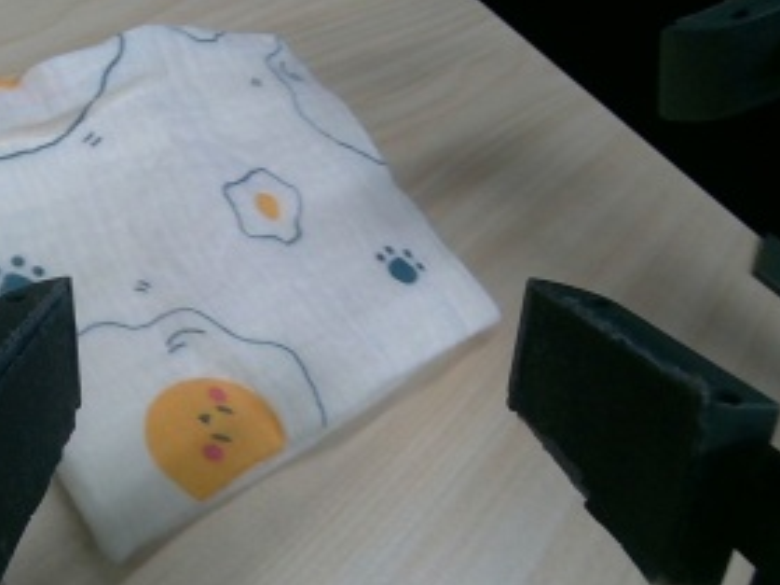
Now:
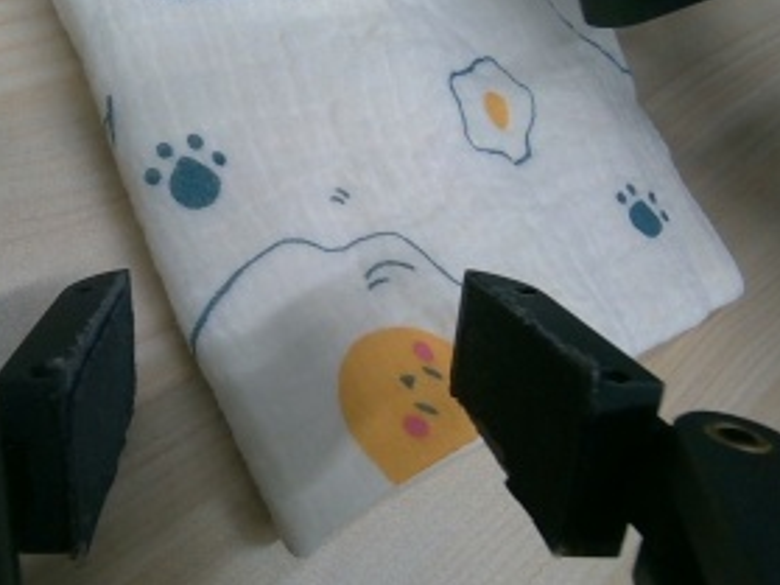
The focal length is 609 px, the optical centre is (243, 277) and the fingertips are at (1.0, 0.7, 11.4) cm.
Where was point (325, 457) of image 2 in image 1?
[134, 483]
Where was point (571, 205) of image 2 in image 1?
[336, 268]
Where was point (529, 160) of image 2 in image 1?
[299, 239]
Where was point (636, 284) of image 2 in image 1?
[396, 321]
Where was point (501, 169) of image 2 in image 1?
[273, 249]
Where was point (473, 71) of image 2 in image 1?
[247, 180]
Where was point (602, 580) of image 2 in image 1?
[400, 563]
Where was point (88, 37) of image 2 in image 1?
out of view
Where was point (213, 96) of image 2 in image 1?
[33, 226]
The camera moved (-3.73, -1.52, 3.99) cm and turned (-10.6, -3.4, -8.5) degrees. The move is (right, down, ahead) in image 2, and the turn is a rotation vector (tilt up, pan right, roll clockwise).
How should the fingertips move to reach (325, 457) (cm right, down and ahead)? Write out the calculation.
Match in image 1: (134, 483)
Lens distortion: small
Without the rotation = (134, 483) rotated by (10.6, 3.4, 8.5) degrees = (155, 348)
Parallax in x = 155 - 325 = -170 px
Pixels from centre = 155 - 243 = -88 px
Depth = (focal length * move right - pixels from centre * move ahead) / parallax = (609 * (-3.73) - (-88) * 3.99) / (-170) = (-2271.57 - (-351.12)) / (-170) = -1920.45 / (-170) = 11.3 cm
Right of the camera = (x - centre x) * depth / focal length = (325 - 243) * 11.3 / 609 = 1.5 cm
Down from the camera = (y - centre y) * depth / focal length = (457 - 277) * 11.3 / 609 = 3.3 cm
From the fingertips = (right, down, depth) - fingertips = (1.5, 3.3, 11.3) - (1.0, 0.7, 11.4) = (0.5, 2.6, -0.1) cm
Between the fingers? no
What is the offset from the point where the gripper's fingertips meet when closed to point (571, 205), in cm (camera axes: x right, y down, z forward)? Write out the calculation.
Match in image 1: (336, 268)
Lens distortion: small
Without the rotation = (336, 268) rotated by (10.6, 3.4, 8.5) degrees = (384, 171)
Parallax in x = 384 - 571 = -187 px
Pixels from centre = 384 - 243 = 141 px
Depth = (focal length * move right - pixels from centre * move ahead) / parallax = (609 * (-3.73) - 141 * 3.99) / (-187) = (-2271.57 - 562.59) / (-187) = -2834.16 / (-187) = 15.2 cm
Right of the camera = (x - centre x) * depth / focal length = (571 - 243) * 15.2 / 609 = 8.2 cm
Down from the camera = (y - centre y) * depth / focal length = (205 - 277) * 15.2 / 609 = -1.8 cm
From the fingertips = (right, down, depth) - fingertips = (8.2, -1.8, 15.2) - (1.0, 0.7, 11.4) = (7.2, -2.5, 3.8) cm
Between the fingers? no
